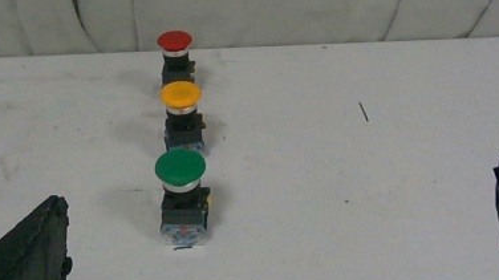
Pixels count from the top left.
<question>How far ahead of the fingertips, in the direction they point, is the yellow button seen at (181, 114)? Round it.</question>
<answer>approximately 33 centimetres</answer>
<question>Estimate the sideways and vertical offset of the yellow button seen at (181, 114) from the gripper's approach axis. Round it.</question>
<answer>4 centimetres to the left, then 20 centimetres down</answer>
